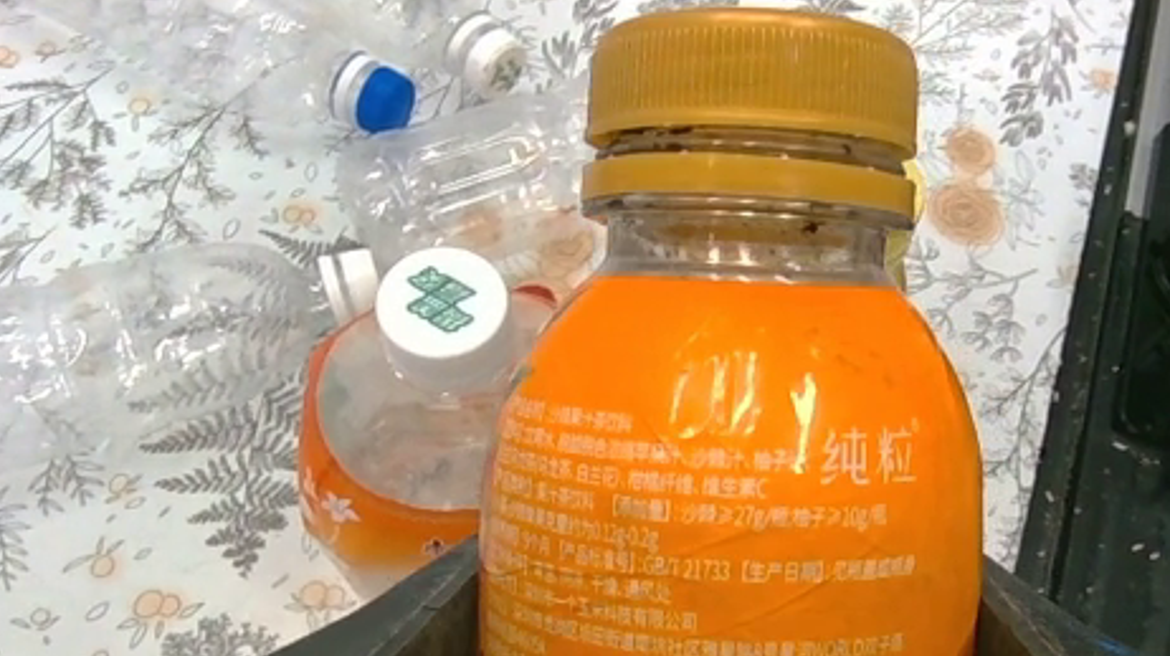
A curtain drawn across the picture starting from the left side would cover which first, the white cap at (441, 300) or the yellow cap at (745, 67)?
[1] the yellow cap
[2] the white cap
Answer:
2
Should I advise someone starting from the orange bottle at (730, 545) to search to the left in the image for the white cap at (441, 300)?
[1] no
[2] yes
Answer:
2
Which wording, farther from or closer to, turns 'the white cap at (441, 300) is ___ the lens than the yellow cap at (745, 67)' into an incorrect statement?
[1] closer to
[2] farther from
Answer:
1
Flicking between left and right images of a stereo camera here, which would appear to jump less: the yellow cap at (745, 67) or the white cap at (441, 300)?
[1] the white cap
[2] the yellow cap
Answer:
1
